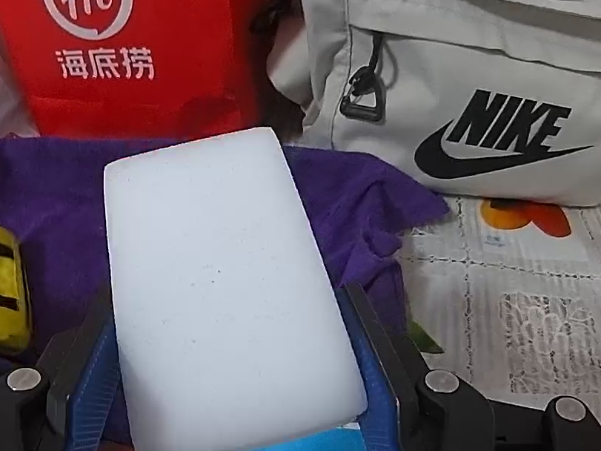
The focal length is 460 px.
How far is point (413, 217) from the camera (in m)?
0.311
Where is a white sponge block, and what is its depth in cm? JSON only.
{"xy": [233, 345], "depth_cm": 9.5}
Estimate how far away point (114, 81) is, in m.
0.369
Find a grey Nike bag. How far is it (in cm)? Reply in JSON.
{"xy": [485, 73], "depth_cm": 27.2}
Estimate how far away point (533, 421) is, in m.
0.063
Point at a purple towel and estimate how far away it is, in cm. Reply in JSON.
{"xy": [40, 188], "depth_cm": 37.0}
